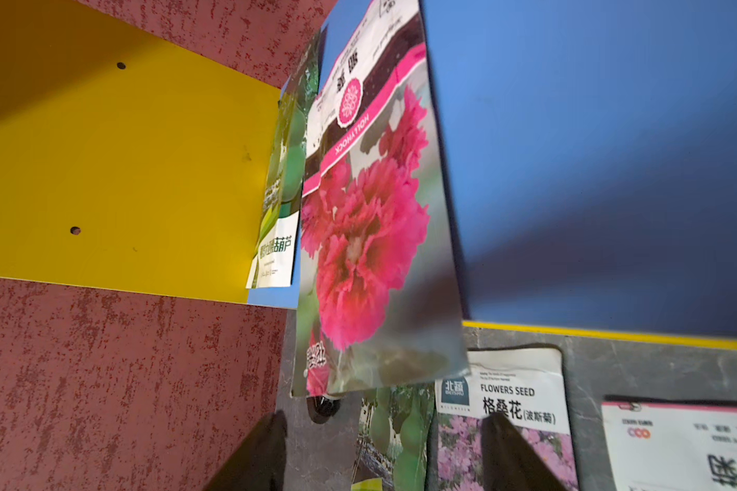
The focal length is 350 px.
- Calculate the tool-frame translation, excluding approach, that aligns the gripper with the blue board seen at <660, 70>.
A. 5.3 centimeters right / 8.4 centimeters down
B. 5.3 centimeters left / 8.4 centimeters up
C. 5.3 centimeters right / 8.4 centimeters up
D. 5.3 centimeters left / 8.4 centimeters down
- C. 5.3 centimeters right / 8.4 centimeters up
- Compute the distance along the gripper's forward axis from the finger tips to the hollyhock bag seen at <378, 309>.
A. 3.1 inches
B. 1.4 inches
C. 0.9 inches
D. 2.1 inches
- B. 1.4 inches
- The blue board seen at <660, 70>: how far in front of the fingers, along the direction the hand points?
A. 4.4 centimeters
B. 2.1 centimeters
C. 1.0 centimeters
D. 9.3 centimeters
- C. 1.0 centimeters
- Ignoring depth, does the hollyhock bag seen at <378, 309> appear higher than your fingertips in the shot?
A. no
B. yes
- B. yes
